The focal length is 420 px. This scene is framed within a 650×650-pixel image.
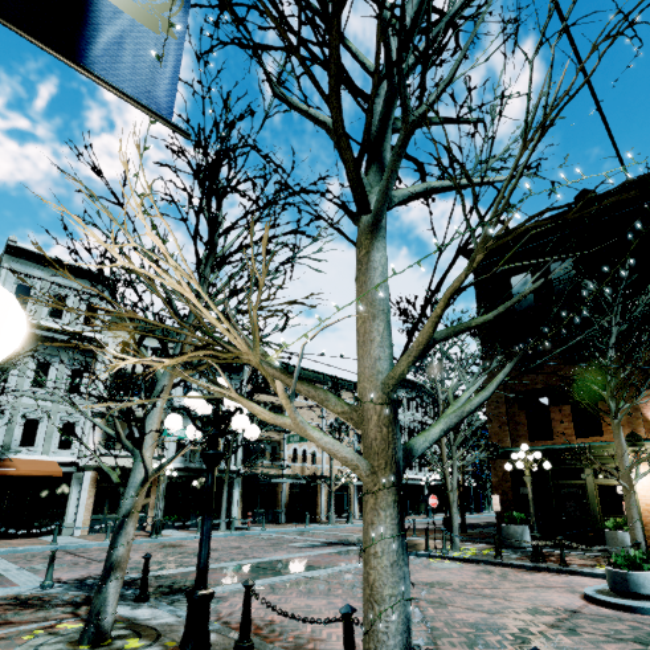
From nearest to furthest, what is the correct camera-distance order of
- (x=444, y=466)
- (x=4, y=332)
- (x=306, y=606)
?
1. (x=4, y=332)
2. (x=306, y=606)
3. (x=444, y=466)

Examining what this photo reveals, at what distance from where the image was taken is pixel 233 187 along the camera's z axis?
8038mm

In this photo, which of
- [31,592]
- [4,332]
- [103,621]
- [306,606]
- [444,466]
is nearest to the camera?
[4,332]

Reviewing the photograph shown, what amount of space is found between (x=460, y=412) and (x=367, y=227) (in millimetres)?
1664

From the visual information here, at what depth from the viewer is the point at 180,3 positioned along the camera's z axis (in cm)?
257

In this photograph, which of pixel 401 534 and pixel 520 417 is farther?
pixel 520 417

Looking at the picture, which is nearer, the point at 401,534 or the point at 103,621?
the point at 401,534

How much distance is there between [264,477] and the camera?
2957 cm

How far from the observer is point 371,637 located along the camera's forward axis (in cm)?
255

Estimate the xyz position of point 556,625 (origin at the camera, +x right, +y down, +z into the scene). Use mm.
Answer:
(4096, 5315, 6838)

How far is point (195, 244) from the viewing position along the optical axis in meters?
8.55

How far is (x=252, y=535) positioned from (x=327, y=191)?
21.6 m

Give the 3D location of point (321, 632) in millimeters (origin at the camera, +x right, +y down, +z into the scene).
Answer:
(-57, 5137, 6634)

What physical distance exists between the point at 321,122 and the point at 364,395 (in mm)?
2344

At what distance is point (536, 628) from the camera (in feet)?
22.0

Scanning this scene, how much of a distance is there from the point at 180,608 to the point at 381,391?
26.0 feet

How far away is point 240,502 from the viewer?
27793 mm

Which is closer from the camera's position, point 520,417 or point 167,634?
point 167,634

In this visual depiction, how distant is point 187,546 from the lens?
58.3 ft

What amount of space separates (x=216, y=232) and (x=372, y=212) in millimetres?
5427

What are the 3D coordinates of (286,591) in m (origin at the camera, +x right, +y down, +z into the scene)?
(-0.89, 6.30, 9.51)

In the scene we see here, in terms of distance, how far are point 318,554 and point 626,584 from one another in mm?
10297

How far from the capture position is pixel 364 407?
3.06 meters
